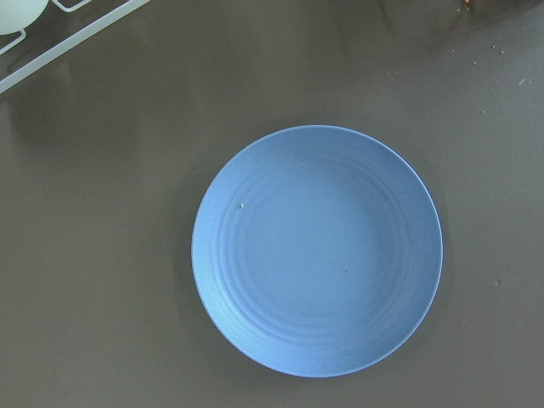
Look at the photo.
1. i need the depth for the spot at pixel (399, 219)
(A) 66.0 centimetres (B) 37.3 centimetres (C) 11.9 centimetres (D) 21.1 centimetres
B
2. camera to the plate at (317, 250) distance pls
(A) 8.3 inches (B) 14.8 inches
B
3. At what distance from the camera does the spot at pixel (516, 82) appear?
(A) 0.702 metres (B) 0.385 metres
B
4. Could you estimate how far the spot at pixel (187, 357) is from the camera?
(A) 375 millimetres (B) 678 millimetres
A
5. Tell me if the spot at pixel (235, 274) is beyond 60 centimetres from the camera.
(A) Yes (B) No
B
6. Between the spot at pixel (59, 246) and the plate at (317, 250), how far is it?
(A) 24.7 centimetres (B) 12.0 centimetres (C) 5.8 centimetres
A
